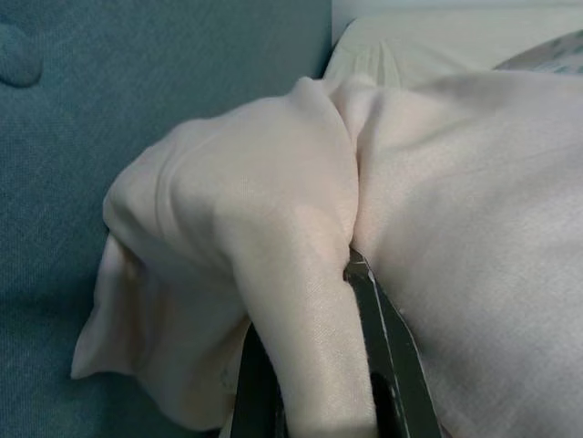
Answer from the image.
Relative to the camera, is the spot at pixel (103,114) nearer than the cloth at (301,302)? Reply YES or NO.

NO

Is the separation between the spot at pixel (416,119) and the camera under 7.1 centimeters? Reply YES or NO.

NO

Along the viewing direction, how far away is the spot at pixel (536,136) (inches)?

4 inches

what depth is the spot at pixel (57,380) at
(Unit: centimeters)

19 centimeters

